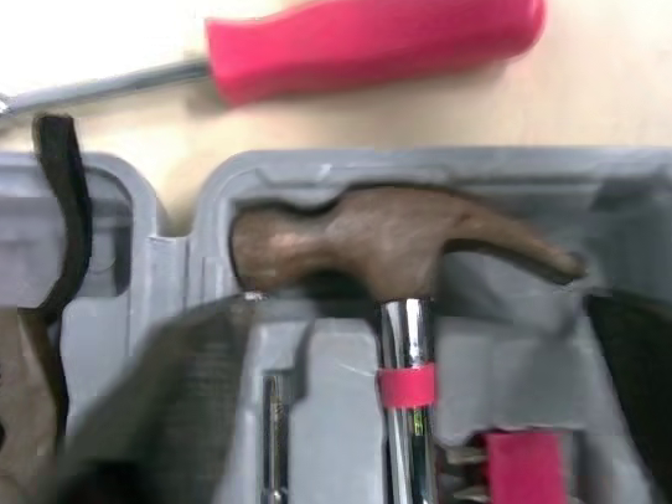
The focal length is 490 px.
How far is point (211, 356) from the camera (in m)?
0.078
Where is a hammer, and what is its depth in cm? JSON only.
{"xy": [387, 235], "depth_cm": 11.2}
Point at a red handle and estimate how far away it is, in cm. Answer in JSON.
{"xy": [461, 21], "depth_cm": 12.9}
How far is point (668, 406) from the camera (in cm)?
7.5
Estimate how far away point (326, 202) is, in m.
0.116
